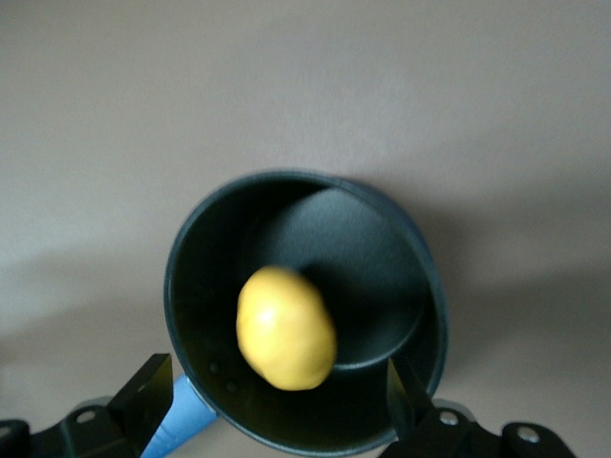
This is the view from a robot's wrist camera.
Q1. Tell me the x, y and z of the potato as seen from the camera, in millimetres, with x right, y down, z forward.
A1. (-13, 63, 236)

